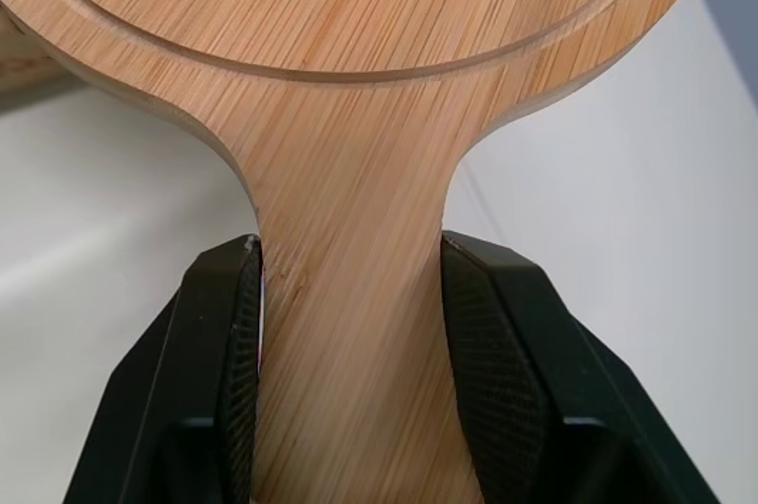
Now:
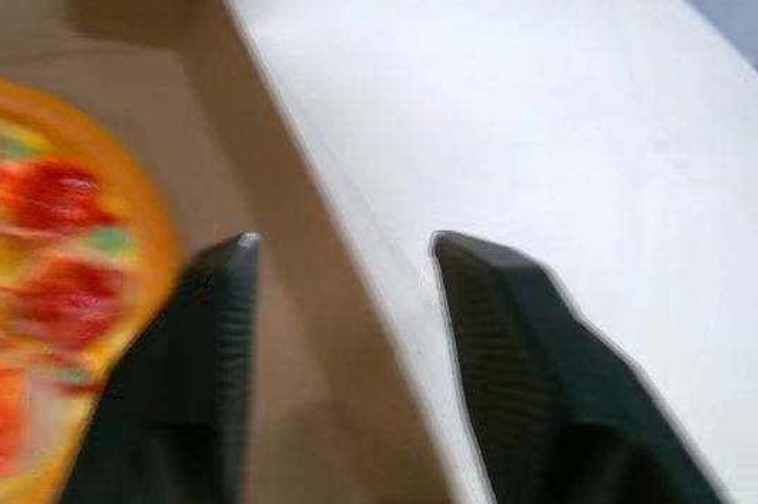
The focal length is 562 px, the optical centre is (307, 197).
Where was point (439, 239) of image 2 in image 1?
on the gripper
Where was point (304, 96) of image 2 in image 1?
out of view
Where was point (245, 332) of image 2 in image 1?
on the gripper
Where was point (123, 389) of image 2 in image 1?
on the gripper
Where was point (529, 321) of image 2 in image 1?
on the gripper
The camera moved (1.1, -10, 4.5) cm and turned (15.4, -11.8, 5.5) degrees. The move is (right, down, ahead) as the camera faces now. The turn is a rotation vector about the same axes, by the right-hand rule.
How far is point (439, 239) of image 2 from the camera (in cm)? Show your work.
Match in image 1: it moves with the camera, so can't triangulate
Depth by eye ≈ 9.9 cm
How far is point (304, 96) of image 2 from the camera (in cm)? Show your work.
Match in image 1: out of view, so can't triangulate
Depth by eye ≈ 27.7 cm
